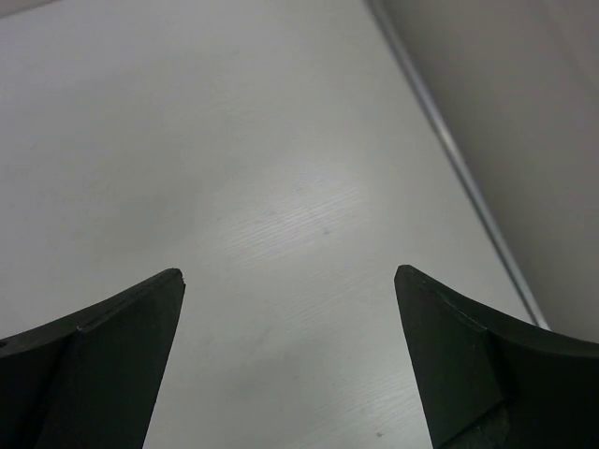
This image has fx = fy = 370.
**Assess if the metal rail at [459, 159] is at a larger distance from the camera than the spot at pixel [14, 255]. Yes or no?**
Yes.

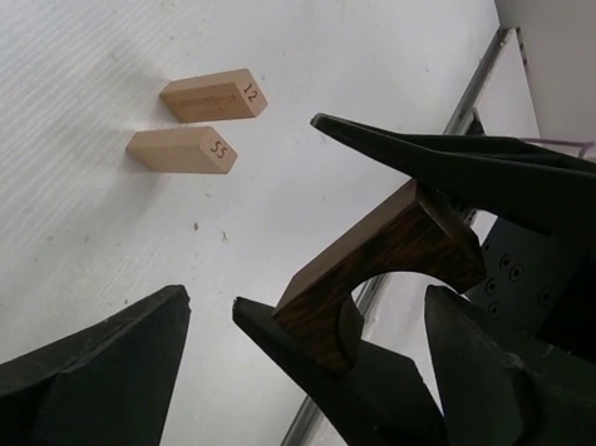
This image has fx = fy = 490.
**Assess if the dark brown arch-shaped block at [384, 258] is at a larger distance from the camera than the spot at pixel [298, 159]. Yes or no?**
No.

